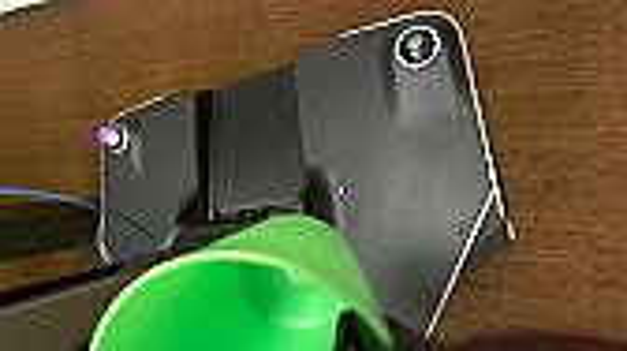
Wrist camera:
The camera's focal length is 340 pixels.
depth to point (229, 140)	585 mm.
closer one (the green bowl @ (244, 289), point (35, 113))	The green bowl @ (244, 289).
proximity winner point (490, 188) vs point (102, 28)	Point (490, 188).
